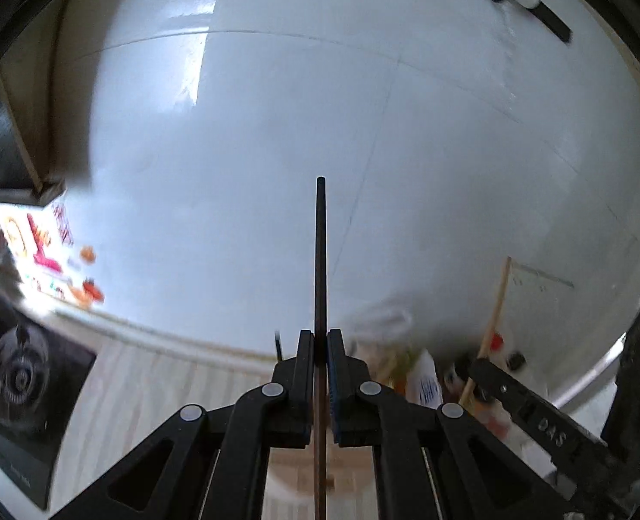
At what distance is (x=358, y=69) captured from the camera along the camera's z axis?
195mm

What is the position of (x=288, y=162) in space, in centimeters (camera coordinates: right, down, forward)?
(-3.1, -9.6, 24.8)

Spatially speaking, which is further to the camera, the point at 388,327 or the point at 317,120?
the point at 388,327

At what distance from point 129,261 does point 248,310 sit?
198 millimetres

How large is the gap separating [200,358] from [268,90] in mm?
449

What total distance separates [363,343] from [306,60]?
0.35m

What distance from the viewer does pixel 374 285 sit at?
34.7 centimetres

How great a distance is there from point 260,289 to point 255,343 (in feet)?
0.43

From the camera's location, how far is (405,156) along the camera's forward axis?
0.24m

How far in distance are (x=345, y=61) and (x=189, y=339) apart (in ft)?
1.57

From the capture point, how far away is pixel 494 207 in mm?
281

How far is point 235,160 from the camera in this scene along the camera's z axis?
24.3cm

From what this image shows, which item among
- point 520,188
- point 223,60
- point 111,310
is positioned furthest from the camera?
point 111,310

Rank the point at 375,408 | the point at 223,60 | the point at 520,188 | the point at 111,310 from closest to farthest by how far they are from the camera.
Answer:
the point at 375,408, the point at 223,60, the point at 520,188, the point at 111,310

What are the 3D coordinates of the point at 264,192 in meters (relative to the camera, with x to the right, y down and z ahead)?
(-0.057, -0.071, 0.266)

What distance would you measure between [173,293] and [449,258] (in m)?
0.40

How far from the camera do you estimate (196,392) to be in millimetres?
389

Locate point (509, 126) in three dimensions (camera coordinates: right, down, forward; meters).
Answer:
(0.219, -0.155, 0.218)

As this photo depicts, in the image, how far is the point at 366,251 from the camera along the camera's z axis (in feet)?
1.03

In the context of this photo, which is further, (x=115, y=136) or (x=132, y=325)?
(x=132, y=325)

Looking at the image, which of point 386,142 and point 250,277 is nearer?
point 386,142

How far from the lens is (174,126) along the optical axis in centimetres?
21.5

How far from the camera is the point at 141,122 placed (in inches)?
8.10
